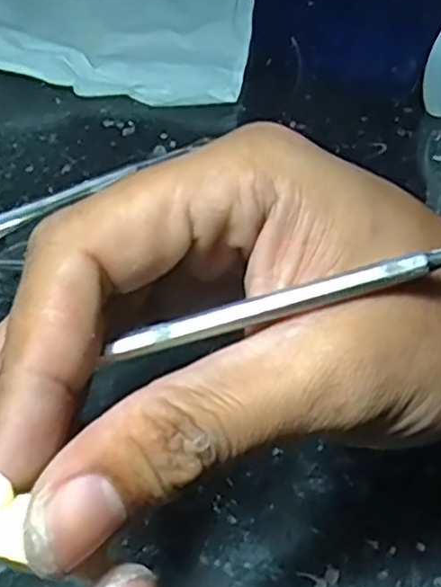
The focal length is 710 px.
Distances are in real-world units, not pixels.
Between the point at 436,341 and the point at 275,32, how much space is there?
12.06 inches

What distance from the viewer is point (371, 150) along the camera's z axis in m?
0.337

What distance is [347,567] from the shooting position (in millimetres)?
216

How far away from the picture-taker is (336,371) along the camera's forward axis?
135 millimetres

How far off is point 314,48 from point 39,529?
13.45 inches

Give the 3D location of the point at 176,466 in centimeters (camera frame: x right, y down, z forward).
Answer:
(-0.8, 3.1, 12.7)

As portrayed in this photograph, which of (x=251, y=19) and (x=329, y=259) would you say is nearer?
(x=329, y=259)

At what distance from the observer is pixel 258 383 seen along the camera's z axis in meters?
0.133

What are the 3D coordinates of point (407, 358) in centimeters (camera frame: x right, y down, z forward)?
(3.8, 1.3, 14.2)

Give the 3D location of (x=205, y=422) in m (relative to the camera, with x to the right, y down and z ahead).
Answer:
(-0.003, 0.023, 0.129)

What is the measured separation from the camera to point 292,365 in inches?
5.32

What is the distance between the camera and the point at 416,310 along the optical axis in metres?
0.143

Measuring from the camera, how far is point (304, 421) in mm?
135

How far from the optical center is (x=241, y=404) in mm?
131

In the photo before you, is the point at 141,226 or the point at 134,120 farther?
the point at 134,120

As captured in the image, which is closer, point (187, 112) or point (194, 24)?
point (187, 112)

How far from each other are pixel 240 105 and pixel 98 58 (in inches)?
3.51

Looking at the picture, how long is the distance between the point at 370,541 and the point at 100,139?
0.782 feet

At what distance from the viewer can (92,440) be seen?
124 millimetres

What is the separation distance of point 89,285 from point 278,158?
0.046m

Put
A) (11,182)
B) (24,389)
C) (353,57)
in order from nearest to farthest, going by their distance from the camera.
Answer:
(24,389) < (11,182) < (353,57)

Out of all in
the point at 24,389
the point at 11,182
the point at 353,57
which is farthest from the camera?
the point at 353,57

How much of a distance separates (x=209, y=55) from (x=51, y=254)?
0.291 m
